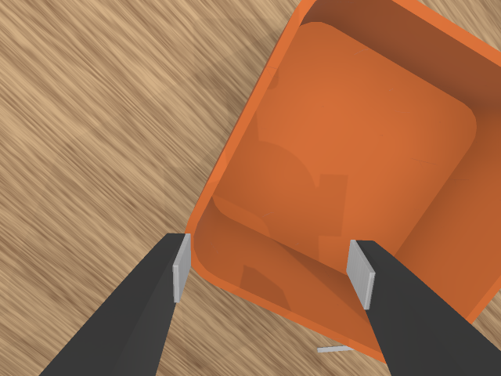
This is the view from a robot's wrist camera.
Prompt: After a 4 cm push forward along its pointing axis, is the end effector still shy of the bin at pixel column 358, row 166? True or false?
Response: true

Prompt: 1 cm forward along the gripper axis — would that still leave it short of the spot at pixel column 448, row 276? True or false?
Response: true

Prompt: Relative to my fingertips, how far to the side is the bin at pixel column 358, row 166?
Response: right: 5.6 cm

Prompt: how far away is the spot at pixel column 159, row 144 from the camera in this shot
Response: 21.1 cm

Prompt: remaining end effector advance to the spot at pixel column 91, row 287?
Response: 7.5 cm

